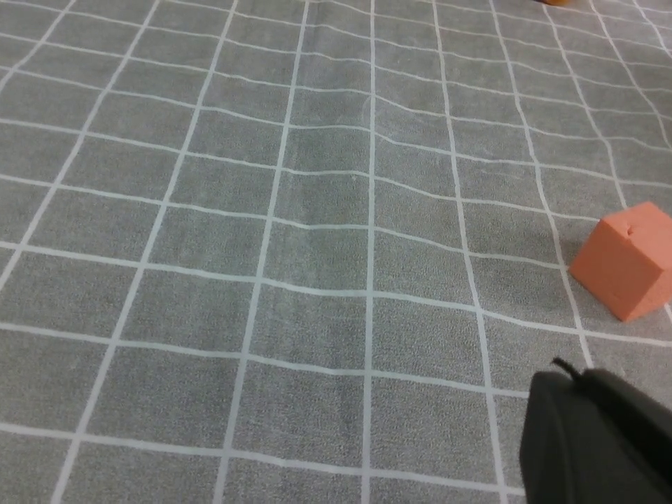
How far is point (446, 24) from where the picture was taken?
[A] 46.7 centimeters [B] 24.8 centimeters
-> A
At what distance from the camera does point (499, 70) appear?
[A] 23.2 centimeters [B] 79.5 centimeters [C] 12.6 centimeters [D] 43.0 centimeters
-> D
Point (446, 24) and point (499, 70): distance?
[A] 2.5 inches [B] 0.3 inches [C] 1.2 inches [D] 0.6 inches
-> A
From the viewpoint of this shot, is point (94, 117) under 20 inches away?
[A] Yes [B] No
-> A
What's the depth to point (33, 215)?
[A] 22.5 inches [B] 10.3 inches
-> B
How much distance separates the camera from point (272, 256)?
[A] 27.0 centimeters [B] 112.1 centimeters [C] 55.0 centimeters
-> A
